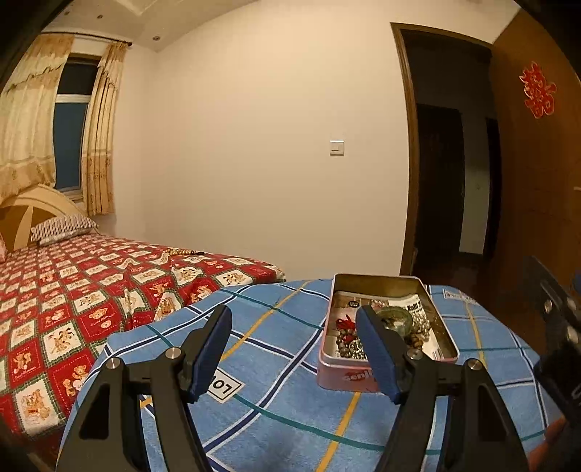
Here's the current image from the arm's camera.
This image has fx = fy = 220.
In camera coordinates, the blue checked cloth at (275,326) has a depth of 29.4 centimetres.
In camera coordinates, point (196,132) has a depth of 147.7 centimetres.
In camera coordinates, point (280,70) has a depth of 115.5 centimetres.
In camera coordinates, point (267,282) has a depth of 56.1 centimetres.
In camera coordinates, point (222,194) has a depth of 153.1 centimetres.
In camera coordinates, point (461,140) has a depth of 200.8 centimetres.
